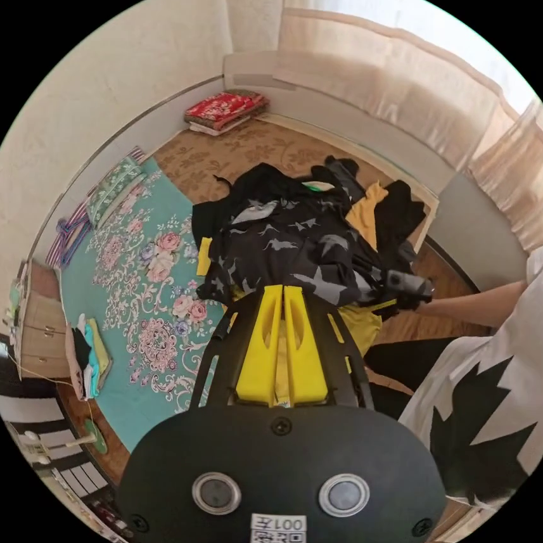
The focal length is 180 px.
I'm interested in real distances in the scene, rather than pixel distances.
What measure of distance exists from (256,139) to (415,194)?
3.527 feet

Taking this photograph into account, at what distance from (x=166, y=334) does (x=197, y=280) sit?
0.260 m

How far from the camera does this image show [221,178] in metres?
0.919

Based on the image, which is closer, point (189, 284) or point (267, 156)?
point (189, 284)

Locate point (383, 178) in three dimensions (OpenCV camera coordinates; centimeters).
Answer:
(63.9, -55.8, 84.5)

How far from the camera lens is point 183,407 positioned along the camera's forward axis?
523 mm

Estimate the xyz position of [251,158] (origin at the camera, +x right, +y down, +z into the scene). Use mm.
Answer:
(-126, -684, 965)

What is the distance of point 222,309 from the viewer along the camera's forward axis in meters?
0.644

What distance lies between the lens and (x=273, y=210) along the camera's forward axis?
706 millimetres

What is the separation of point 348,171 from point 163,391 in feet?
4.454

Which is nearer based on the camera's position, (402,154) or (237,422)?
(237,422)

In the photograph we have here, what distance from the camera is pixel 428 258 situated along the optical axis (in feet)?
4.529

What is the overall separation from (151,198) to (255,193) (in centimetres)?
68.9

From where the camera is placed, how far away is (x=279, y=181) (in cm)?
81.8

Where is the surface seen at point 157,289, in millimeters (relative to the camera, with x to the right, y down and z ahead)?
(-510, 68, 708)

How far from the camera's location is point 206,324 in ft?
2.095

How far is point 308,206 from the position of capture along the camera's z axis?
69.0cm

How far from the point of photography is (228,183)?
895mm

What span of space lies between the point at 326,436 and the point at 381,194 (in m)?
0.977

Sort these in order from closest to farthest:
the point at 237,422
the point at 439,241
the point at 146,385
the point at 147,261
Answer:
the point at 237,422 → the point at 146,385 → the point at 147,261 → the point at 439,241

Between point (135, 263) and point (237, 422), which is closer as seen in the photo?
point (237, 422)

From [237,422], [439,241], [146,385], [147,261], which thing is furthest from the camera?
[439,241]

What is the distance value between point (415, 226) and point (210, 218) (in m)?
0.978
